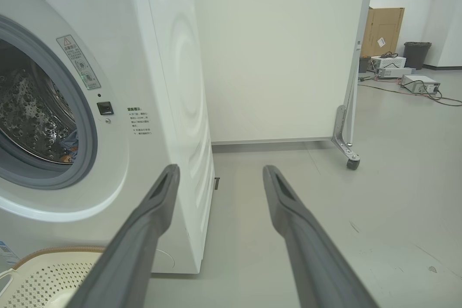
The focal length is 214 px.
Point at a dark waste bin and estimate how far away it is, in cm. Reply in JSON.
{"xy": [417, 53], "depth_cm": 217.2}
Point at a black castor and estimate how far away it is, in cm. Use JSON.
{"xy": [352, 162], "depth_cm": 87.1}
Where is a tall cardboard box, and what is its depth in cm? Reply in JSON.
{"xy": [383, 30], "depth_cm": 222.5}
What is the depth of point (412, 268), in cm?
51.2
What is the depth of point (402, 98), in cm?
152.8
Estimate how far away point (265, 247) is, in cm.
60.9
